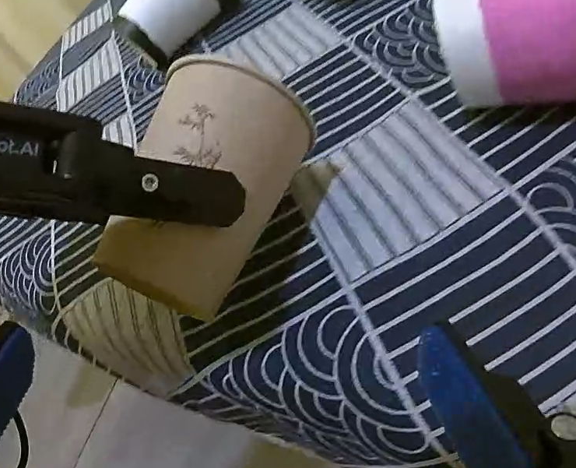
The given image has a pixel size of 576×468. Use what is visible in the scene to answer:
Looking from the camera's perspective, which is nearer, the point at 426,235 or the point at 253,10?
the point at 426,235

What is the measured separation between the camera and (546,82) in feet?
0.538

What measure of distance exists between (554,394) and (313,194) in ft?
0.449

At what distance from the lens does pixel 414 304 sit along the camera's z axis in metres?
0.167

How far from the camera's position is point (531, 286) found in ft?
0.502

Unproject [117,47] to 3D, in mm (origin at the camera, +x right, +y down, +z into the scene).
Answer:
(-164, -183, 423)

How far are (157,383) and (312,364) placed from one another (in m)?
0.094

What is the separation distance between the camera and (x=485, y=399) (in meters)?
0.086

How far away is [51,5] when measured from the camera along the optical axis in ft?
3.061

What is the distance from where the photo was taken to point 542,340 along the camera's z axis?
0.465 feet

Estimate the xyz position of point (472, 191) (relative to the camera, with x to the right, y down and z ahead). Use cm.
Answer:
(7.6, -1.6, 18.4)

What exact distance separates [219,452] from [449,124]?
0.554 m

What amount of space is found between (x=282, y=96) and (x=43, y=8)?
1.043 meters

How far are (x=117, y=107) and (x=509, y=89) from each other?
11.37 inches

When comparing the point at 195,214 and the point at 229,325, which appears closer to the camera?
the point at 195,214

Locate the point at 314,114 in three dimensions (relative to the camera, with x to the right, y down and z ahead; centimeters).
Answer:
(1.5, -6.3, 25.1)

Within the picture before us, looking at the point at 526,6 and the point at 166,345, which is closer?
the point at 526,6

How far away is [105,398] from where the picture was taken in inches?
28.90

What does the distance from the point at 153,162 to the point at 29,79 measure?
1.595 feet

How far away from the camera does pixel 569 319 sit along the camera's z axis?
5.56 inches

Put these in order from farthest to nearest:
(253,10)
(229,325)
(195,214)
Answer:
1. (253,10)
2. (229,325)
3. (195,214)

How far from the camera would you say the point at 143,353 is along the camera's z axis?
215 mm

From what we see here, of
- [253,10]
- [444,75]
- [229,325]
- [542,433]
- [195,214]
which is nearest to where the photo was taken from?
[542,433]
